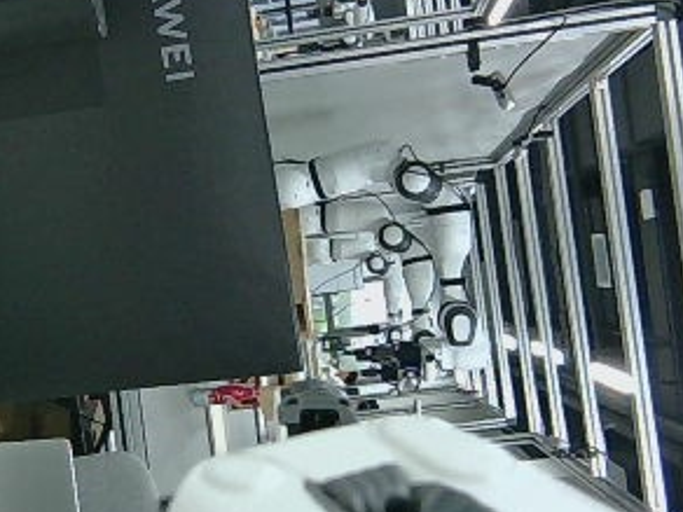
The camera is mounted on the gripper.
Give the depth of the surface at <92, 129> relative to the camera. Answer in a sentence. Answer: I'd say 69.8 centimeters.
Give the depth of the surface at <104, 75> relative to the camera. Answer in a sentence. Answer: I'd say 68.5 centimeters.
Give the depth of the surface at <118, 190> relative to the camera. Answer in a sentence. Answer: I'd say 71.2 centimeters.
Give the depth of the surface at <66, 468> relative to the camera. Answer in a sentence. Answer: I'd say 91.6 centimeters.
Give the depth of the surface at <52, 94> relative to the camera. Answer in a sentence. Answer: I'd say 69.1 centimeters.
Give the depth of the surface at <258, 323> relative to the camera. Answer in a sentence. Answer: I'd say 74.0 centimeters.
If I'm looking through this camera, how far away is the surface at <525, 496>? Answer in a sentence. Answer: It's roughly 10.6 centimeters from the lens.
